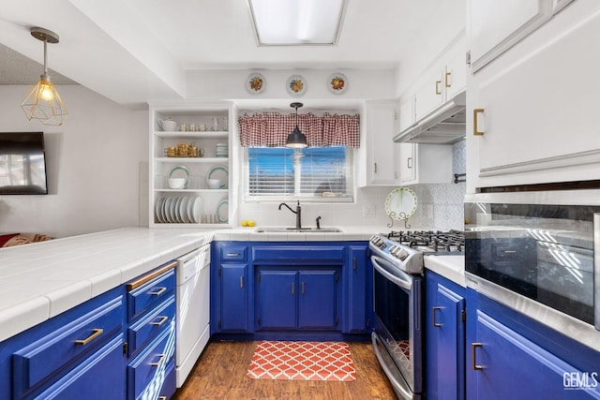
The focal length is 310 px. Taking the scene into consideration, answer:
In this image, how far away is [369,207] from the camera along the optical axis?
3.33 m

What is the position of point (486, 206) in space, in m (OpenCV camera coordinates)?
(0.59, 0.02, 1.00)

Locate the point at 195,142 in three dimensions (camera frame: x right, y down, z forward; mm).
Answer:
(-1085, -593, 3268)

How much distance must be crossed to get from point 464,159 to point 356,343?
67.0 inches

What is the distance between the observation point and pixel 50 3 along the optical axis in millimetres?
1518

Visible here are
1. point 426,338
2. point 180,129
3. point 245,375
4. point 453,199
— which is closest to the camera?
point 426,338

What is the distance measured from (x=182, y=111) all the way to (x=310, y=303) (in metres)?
2.23

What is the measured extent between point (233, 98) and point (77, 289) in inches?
91.7

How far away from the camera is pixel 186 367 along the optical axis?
6.57 ft

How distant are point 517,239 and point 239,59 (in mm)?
2559

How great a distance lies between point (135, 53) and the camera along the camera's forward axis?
2074 mm

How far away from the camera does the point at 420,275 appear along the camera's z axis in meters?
1.68

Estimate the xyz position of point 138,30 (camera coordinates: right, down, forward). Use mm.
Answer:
(-1087, -1141, 2117)

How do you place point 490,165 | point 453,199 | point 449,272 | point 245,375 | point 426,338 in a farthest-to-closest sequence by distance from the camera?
point 453,199
point 245,375
point 426,338
point 449,272
point 490,165

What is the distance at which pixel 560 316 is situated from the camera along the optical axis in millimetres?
715

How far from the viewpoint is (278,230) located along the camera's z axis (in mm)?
3053

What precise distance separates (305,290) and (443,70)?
6.26ft

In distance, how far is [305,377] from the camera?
2105 millimetres

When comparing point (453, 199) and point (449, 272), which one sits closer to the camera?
point (449, 272)

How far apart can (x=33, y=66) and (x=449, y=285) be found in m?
3.74

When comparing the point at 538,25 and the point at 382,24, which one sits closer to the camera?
the point at 538,25

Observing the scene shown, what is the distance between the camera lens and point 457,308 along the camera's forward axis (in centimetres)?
135

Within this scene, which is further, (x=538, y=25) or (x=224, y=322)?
(x=224, y=322)
